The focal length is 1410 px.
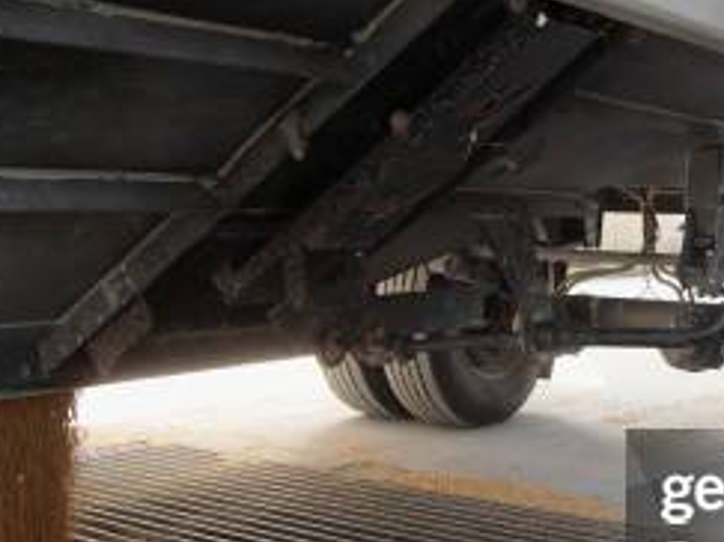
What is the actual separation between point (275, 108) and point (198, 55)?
38 centimetres

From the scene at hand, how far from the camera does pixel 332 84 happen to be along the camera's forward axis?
2.67 metres

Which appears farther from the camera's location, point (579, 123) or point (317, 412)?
point (317, 412)

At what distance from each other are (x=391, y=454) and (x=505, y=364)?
2.92ft

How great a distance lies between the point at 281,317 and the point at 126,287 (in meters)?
0.53

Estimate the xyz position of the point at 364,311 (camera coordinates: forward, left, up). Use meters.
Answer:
(3.48, -0.01, -0.10)

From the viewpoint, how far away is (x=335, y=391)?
6.49 metres

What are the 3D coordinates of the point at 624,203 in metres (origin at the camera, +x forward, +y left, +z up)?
(5.20, -0.97, 0.25)

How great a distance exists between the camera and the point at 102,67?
2328 mm

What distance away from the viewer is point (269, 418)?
656cm

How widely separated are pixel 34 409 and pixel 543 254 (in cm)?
221

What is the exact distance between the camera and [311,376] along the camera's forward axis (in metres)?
7.87

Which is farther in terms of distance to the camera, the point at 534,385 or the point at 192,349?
the point at 534,385

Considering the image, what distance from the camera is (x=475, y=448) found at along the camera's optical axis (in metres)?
5.94

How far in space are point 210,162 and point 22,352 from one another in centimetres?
57

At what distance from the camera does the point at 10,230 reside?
260 cm

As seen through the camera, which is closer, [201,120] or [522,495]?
[201,120]

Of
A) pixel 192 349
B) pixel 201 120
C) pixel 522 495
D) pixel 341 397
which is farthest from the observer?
pixel 341 397

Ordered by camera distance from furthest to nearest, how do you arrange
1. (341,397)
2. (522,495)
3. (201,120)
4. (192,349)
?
(341,397), (522,495), (192,349), (201,120)

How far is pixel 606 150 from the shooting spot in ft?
12.6

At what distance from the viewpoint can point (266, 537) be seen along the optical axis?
4.36 meters

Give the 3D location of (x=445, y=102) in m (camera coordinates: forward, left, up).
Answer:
(2.88, -0.17, 0.34)

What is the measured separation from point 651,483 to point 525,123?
2159 mm
